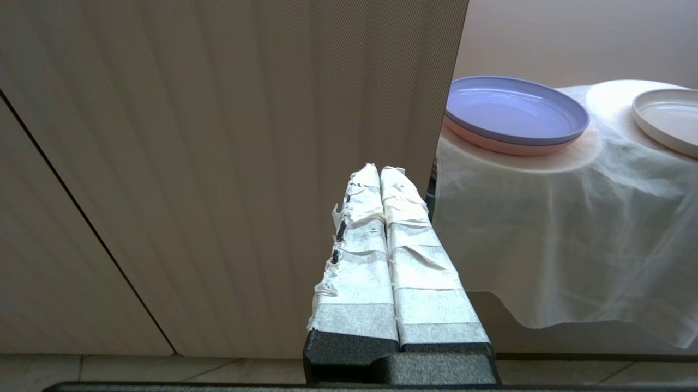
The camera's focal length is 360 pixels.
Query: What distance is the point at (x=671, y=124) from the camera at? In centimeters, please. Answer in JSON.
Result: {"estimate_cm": 50.2}
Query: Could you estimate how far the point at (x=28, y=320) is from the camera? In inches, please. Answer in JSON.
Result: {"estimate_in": 22.7}
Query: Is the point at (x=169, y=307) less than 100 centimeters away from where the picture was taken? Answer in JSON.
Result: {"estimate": true}
